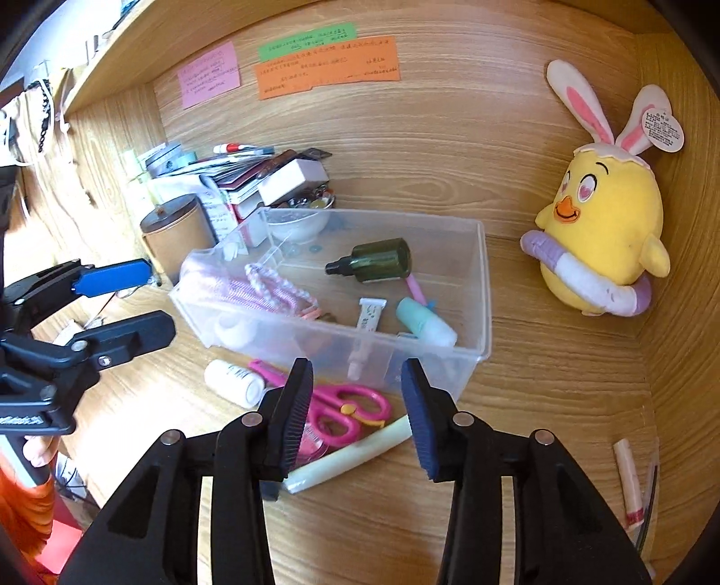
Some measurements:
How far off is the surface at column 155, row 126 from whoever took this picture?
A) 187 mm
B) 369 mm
B
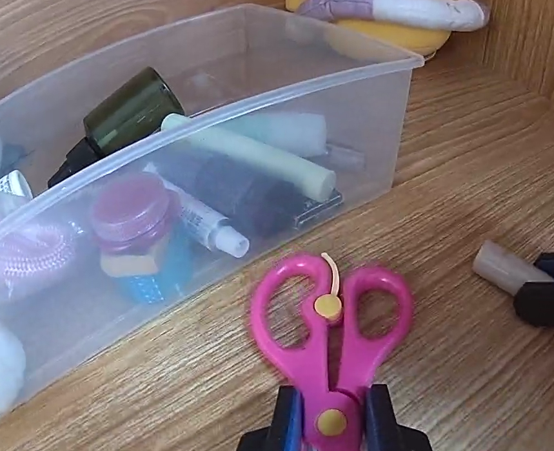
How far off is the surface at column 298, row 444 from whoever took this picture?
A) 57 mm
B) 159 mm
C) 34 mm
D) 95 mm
D
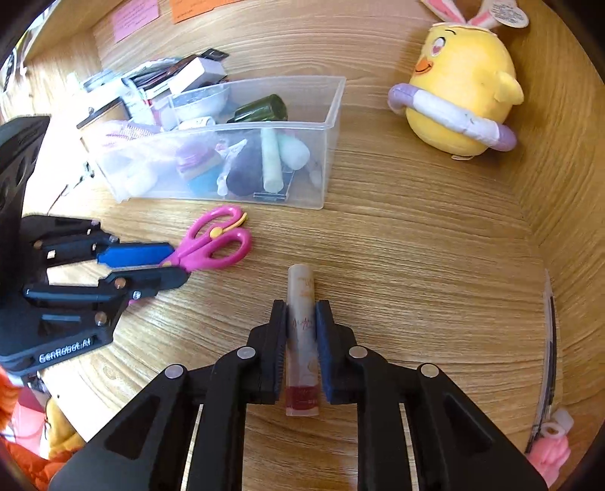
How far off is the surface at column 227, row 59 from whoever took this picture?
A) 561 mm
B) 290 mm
B
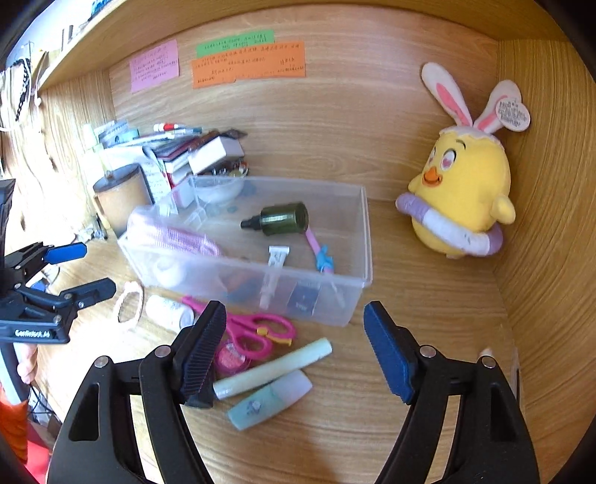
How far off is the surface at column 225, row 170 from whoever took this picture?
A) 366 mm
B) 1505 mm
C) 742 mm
A
